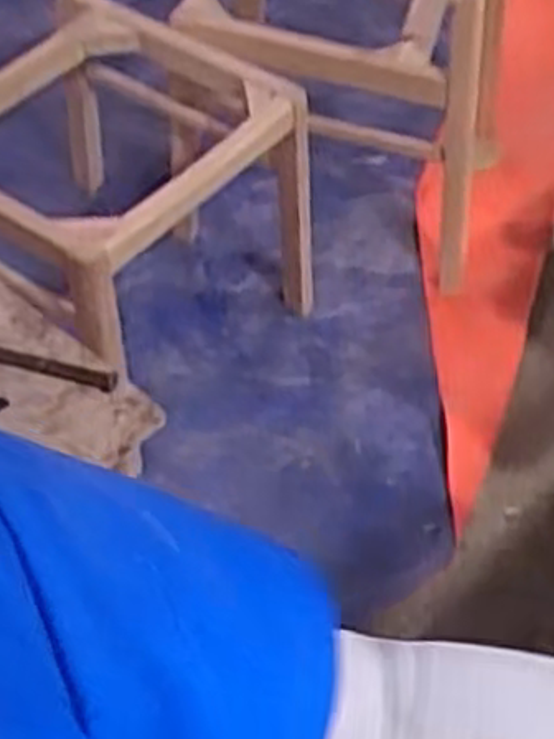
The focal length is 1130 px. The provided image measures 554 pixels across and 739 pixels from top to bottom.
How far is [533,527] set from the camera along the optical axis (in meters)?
1.720

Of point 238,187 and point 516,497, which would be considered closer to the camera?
point 516,497

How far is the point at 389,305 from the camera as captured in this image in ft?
6.686

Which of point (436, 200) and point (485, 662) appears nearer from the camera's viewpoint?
point (485, 662)

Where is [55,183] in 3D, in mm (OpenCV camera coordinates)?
(-447, -375, 2350)

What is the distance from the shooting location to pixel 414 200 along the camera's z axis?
7.166 feet

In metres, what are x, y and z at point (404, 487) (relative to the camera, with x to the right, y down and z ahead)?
(0.200, 0.184, 1.753)

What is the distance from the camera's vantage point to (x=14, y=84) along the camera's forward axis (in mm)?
1749

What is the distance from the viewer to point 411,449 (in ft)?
5.936

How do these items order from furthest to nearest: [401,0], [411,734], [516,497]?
[401,0] → [516,497] → [411,734]

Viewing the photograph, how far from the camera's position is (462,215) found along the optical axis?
80.37 inches

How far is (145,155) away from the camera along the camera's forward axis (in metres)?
2.262

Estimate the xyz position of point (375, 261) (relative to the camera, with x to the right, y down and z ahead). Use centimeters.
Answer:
(18.5, -20.1, 211.9)

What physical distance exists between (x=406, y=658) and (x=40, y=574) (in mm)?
197

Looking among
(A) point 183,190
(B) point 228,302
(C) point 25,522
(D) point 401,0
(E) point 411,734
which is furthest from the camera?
(D) point 401,0

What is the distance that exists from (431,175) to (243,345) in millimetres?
471

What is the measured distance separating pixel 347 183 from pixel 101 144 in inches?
19.47

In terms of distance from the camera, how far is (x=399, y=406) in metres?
1.880

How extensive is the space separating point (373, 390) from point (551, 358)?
0.310 meters

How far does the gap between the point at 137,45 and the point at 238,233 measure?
0.502 meters

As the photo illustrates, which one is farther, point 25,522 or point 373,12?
point 373,12

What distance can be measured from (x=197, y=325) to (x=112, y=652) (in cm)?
177.7

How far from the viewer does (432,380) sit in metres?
1.941
